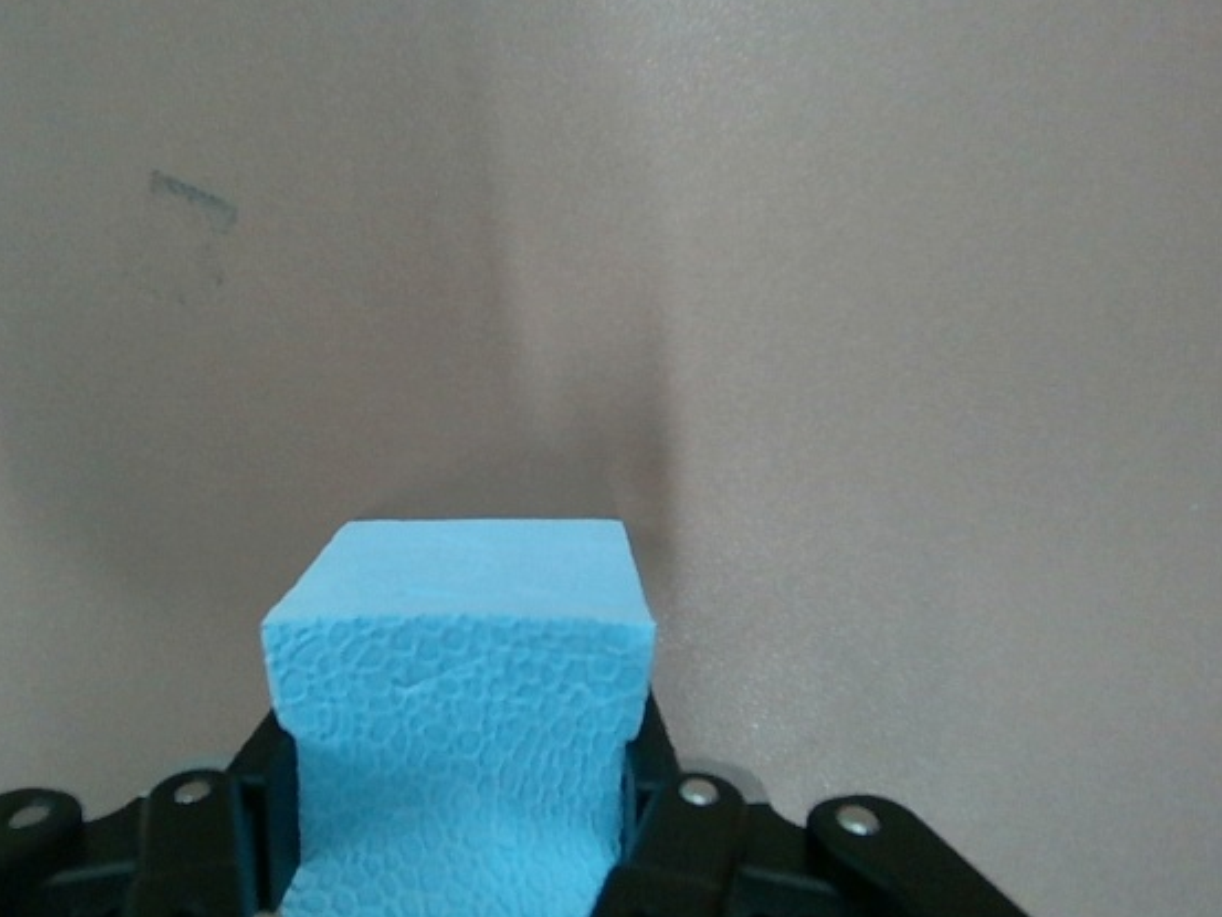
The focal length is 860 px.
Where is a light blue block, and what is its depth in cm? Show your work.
Location: (460, 661)
Edges: (292, 731), (635, 731)
Span in pixels = 635 − 292 = 343 px
Actual span ≈ 5.2 cm
Distance from the camera = focal length × actual span ÷ span in pixels = 860 × 5.2 ÷ 343 = 13.0 cm
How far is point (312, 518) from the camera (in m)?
0.187
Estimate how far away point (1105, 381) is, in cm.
17.6
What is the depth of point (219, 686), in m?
0.192
